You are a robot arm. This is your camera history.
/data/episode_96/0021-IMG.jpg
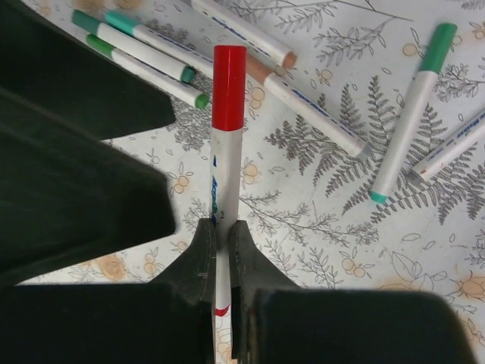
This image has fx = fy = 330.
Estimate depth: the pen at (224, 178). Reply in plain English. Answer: Close to 13.1 cm.
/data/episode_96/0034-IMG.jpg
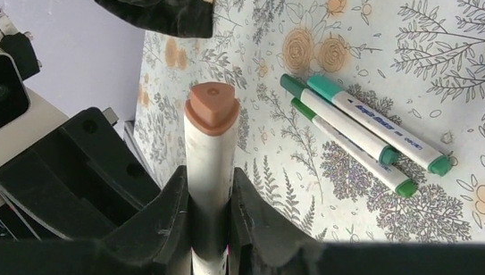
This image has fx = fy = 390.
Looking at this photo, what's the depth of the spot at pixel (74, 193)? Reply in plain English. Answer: I'd say 18.8 cm.
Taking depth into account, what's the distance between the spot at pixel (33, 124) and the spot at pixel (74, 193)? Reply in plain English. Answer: roughly 4.4 cm
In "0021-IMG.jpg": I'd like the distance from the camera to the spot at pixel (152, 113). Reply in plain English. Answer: Close to 14.3 cm.
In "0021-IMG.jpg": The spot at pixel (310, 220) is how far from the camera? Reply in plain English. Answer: Roughly 26.1 cm.
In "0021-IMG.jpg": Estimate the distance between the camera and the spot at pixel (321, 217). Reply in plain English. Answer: 25.8 cm, roughly.
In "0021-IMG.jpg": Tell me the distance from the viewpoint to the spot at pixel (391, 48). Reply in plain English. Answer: I'd say 23.1 cm.
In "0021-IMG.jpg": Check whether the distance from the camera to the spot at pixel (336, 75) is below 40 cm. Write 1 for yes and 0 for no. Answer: 1
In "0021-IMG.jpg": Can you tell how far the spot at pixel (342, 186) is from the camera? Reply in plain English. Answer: Estimated at 25.1 cm.
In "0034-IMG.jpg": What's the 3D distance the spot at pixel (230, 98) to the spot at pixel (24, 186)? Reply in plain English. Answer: Somewhere around 12.5 cm.
